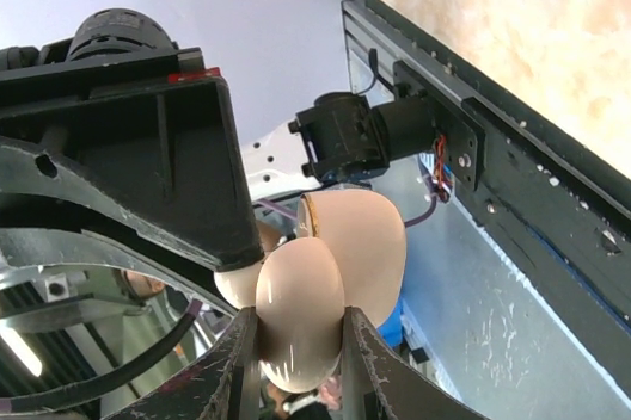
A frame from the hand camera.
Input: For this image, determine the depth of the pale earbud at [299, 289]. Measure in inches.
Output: Approximately 4.9 in.
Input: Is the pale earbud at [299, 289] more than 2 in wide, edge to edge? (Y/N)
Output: N
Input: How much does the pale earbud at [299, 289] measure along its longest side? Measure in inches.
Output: I make the pale earbud at [299, 289] about 1.5 in.
